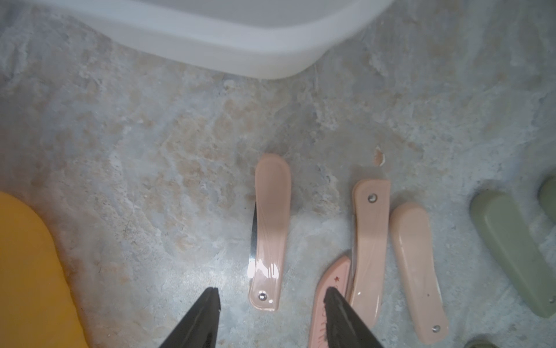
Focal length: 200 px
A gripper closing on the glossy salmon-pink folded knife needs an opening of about 23 millimeters.
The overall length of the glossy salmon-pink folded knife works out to 102 millimeters.
